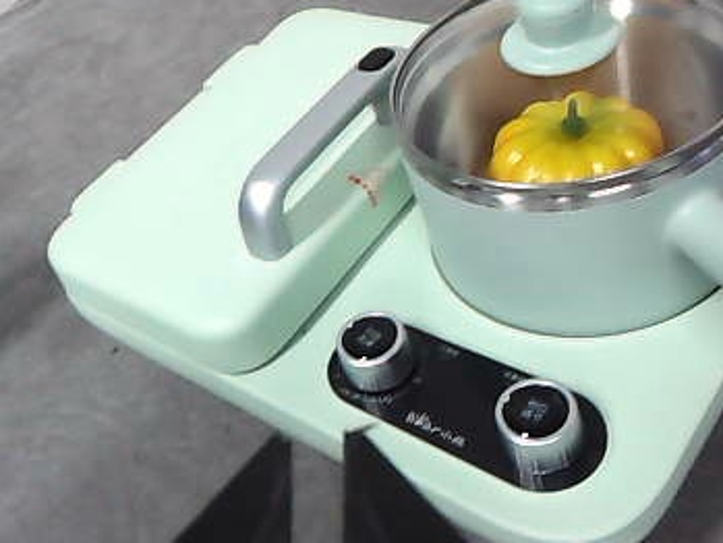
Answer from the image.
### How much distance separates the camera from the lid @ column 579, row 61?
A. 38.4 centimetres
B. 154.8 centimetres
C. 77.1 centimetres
A

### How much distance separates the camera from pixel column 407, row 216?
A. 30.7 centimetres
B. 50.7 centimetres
B

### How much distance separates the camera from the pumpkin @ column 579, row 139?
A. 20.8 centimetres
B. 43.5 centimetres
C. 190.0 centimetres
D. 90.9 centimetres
B

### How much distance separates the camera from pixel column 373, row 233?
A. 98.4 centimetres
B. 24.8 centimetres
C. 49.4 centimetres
C

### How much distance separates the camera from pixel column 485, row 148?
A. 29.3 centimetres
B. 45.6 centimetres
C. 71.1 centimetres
B

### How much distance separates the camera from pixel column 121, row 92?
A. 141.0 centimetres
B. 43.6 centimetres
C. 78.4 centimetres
C

